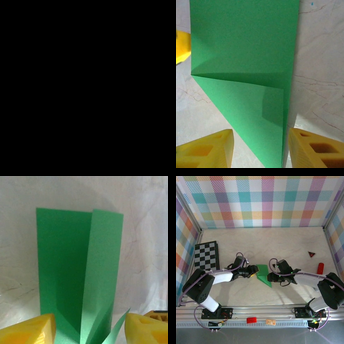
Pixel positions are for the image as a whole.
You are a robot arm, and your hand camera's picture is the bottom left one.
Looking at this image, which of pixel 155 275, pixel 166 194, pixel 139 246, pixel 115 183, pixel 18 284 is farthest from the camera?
pixel 155 275

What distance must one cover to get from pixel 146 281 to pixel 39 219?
22.3cm

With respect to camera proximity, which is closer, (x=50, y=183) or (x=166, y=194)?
(x=50, y=183)

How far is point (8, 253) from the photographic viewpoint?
9.3cm

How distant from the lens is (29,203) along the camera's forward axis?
9.6 cm

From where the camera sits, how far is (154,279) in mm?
298

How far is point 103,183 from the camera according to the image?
0.462 ft

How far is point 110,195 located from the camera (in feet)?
0.497

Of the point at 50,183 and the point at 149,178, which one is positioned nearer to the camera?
the point at 50,183

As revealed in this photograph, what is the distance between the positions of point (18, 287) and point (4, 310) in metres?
0.015

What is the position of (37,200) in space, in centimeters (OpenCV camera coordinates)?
(-2.8, -3.7, 9.9)

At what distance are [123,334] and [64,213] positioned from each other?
20.8 centimetres

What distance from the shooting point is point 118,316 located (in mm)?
215

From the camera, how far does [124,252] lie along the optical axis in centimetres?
19.2

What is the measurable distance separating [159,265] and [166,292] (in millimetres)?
127

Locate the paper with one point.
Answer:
(70, 269)

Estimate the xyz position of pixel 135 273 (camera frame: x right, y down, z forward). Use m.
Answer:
(0.074, 0.020, 0.229)

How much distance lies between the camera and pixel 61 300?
111mm
